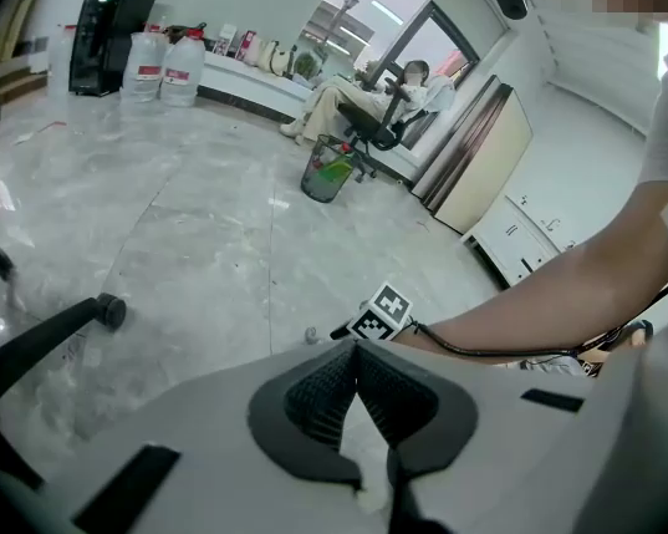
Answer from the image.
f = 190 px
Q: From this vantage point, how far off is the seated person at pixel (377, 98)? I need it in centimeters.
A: roughly 109.8 cm
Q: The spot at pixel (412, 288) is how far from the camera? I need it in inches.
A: roughly 33.4 in
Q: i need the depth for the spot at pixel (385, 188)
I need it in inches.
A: roughly 66.1 in
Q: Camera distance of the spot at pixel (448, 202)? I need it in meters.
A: roughly 1.881 m
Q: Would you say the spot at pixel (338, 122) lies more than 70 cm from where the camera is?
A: yes
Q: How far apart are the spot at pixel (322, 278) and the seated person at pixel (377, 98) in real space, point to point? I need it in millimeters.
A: roughly 1455 mm
